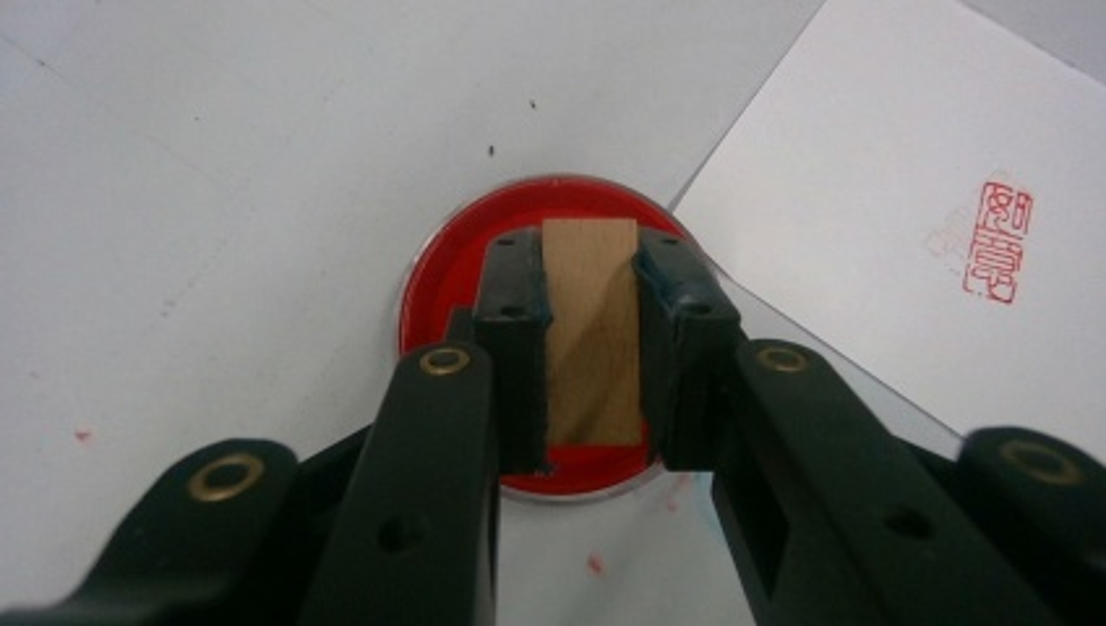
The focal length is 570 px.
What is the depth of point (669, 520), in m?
0.139
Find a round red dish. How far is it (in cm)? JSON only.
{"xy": [593, 468], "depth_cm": 13.0}
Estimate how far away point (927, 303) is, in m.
0.147
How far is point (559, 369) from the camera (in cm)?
10.1
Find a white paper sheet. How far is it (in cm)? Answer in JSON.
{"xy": [911, 149], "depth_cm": 15.5}
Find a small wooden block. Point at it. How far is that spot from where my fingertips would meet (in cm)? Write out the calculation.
Where the fingertips would meet: pixel (578, 288), depth ≈ 10.8 cm
Small wooden block: pixel (588, 246), depth ≈ 10.2 cm
Ahead = object depth - fingertip depth = 10.2 - 10.8 = -0.6 cm
Right of the fingertips ≈ 0.2 cm
Down from the fingertips ≈ -0.7 cm
Straight-line distance = √(ahead² + right² + down²) = √((-0.6)² + 0.2² + (-0.7)²) = 0.9 cm
